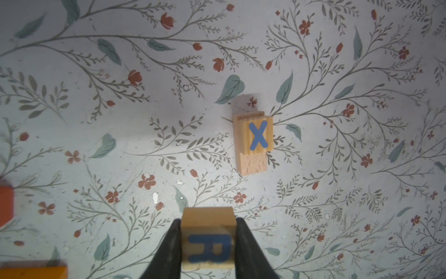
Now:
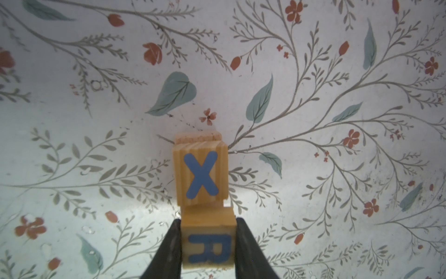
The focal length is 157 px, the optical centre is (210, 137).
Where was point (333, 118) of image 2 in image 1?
[335, 97]
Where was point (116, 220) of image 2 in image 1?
[196, 175]
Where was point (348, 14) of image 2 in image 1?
[341, 24]
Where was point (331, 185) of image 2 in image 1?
[336, 145]
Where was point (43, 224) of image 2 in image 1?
[154, 179]
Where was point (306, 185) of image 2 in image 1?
[319, 146]
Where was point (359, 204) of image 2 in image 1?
[357, 158]
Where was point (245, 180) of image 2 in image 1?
[277, 144]
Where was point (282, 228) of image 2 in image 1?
[303, 178]
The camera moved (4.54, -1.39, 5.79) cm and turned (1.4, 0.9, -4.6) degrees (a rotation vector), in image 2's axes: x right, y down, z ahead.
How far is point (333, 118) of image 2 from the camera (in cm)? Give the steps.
In image 1: (335, 97)
Lens distortion: small
With the camera's turn undone = (335, 97) rotated by (-1.4, -0.9, 4.6) degrees = (333, 111)
Parallax in y = 111 - 118 = -7 px, too small to triangulate
Depth ~ 12.6 cm
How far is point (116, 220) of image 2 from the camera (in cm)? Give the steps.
In image 1: (196, 175)
Lens distortion: small, but non-square pixels can throw off triangulation
Depth ~ 11.0 cm
